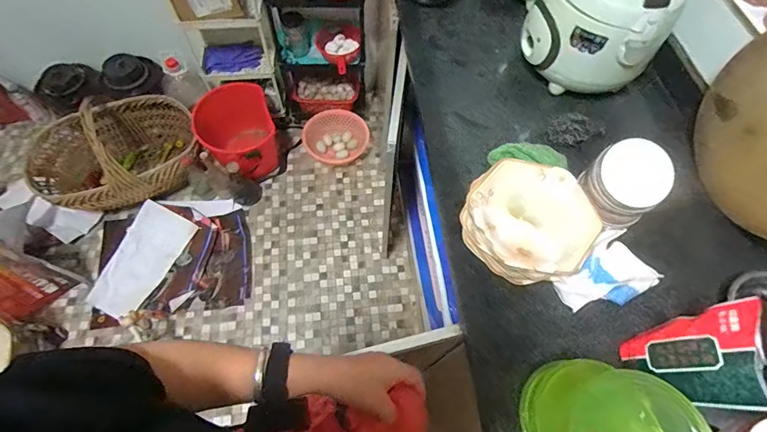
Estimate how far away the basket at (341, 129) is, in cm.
167.9
